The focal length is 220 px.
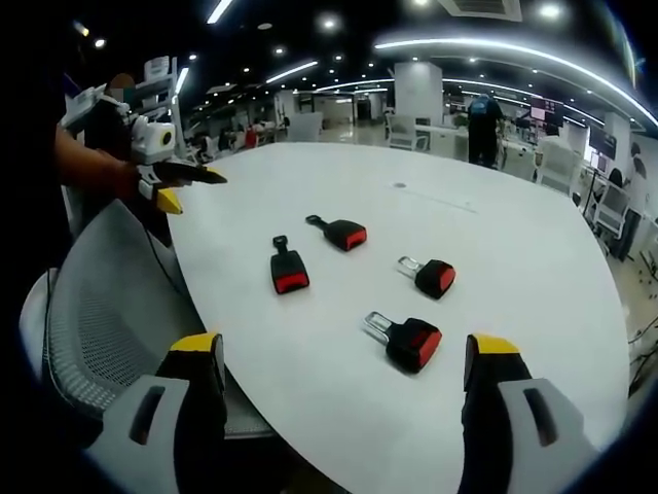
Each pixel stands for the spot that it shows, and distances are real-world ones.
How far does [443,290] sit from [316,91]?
734.6cm

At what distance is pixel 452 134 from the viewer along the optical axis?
8.019 ft

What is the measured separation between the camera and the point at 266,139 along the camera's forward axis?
4.994 metres

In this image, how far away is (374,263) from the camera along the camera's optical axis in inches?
14.42

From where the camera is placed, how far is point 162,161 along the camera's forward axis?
0.855ft

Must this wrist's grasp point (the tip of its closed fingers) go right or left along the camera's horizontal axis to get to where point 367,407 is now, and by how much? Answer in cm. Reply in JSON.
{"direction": "right", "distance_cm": 2.8}

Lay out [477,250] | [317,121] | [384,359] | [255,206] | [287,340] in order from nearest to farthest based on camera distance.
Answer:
[384,359], [287,340], [477,250], [255,206], [317,121]

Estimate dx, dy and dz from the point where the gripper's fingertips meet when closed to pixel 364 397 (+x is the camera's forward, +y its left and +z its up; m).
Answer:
(0.057, -0.026, -0.096)

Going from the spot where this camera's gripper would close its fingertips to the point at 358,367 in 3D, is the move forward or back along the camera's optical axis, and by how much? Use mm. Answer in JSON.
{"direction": "forward", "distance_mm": 88}

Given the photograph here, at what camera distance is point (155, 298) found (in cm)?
30.9

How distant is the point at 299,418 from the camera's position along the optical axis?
16.5 centimetres

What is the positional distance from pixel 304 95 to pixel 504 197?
22.898ft

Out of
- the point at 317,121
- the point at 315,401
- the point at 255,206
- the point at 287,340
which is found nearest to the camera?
the point at 315,401

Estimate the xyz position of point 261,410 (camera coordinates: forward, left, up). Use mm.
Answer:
(170, 77, -174)

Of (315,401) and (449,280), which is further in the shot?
(449,280)

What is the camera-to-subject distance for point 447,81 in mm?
3928

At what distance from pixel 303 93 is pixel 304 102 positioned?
0.334 m

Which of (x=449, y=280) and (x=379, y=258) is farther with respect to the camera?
(x=379, y=258)

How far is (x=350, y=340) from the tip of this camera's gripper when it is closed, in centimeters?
13.4

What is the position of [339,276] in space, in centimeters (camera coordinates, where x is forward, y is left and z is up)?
(34.7, -0.7, -5.1)

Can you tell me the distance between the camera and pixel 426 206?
0.557 metres

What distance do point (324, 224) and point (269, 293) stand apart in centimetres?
21.2

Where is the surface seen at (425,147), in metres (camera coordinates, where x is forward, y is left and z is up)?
(2.792, -1.324, 1.427)

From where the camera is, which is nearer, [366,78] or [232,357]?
[232,357]

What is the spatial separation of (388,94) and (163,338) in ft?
21.653

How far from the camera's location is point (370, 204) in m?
0.584

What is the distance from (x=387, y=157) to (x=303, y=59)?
6143 mm
